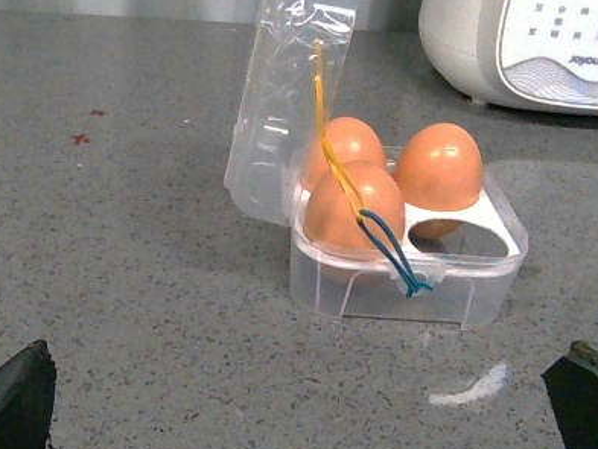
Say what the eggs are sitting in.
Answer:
a clear plastic container
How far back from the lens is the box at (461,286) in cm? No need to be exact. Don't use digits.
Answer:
Twenty-five centimetres.
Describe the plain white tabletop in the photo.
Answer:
The tabletop isn't plain white; it is a speckled grey surface.
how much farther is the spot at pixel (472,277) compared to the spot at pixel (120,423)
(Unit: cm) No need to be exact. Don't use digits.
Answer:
Five centimetres.
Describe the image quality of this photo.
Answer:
The photo is evenly lit but slightly soft and low in resolution.
